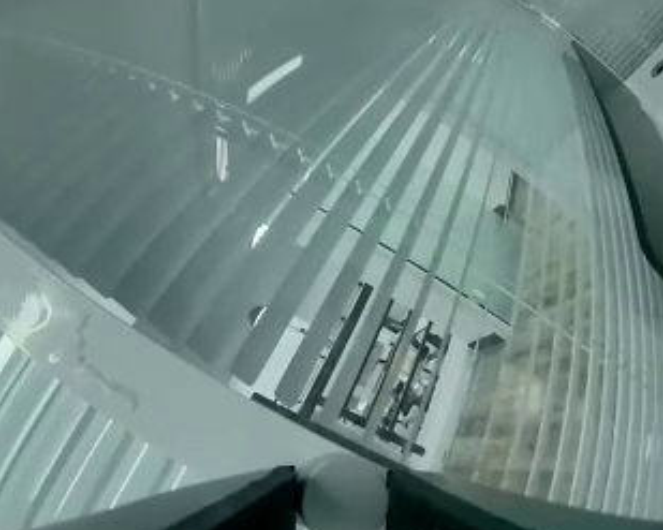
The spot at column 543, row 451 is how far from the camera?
~0.149 m

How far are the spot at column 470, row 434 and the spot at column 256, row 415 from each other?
~0.114 m

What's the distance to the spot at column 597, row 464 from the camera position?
~0.150 m

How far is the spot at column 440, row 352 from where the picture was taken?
~0.170 m

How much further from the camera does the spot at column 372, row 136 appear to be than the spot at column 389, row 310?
~0.074 m

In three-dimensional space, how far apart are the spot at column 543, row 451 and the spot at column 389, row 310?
~0.127 m

